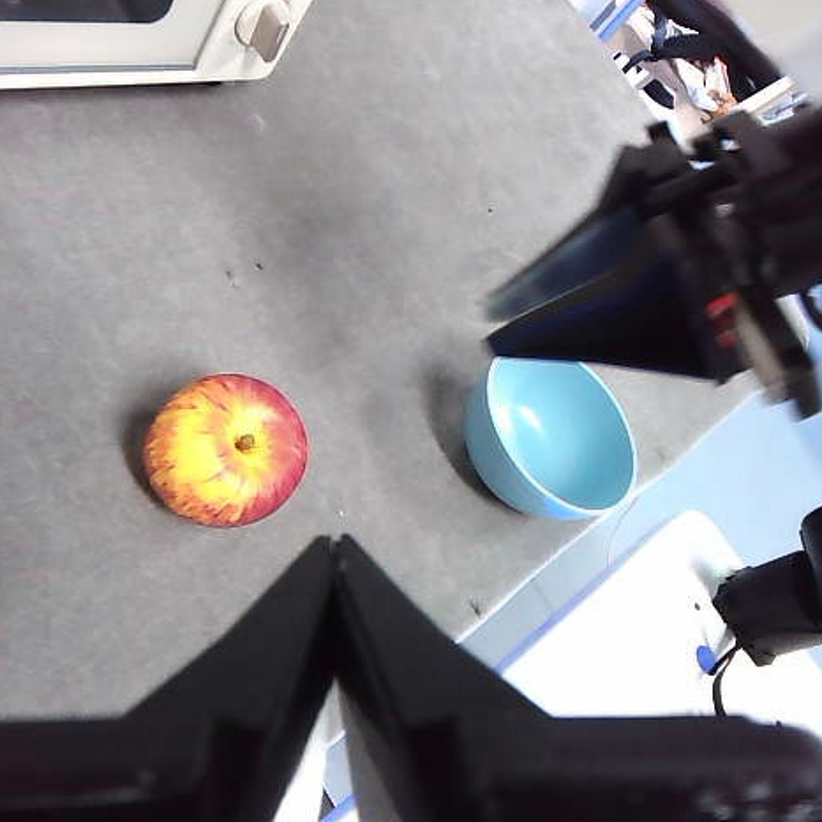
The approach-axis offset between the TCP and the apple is 24.0 centimetres.
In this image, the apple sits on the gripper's left.
